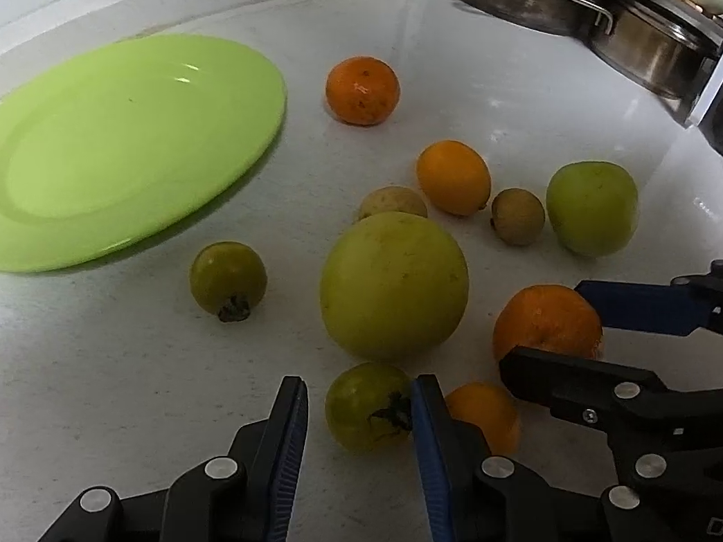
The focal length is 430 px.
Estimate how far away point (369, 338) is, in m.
0.13
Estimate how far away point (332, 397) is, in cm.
12.3
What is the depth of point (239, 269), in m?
0.14
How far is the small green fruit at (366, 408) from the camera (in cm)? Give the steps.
Real size ≈ 2.7 cm
Endpoints: (365, 452), (369, 362)
Size in pixels = sqrt((369 - 365)^2 + (452 - 362)^2) = 90 px
Depth = focal length * real size / size in pixels = 430 * 2.7 / 90 = 12.9 cm
